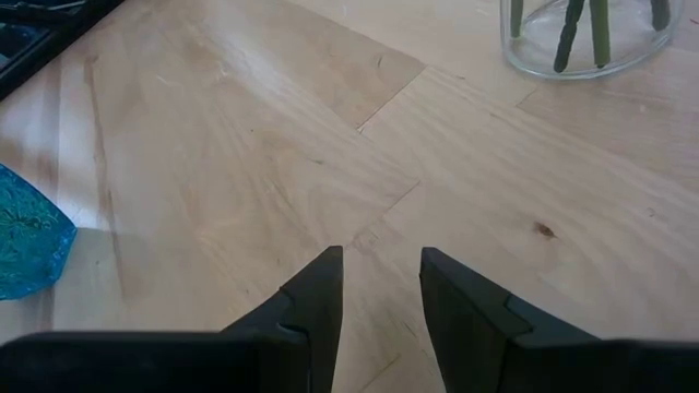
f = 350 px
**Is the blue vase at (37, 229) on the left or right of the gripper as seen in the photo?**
left

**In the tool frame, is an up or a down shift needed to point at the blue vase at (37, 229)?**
down

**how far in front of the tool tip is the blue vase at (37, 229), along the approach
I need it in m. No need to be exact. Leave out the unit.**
0.09

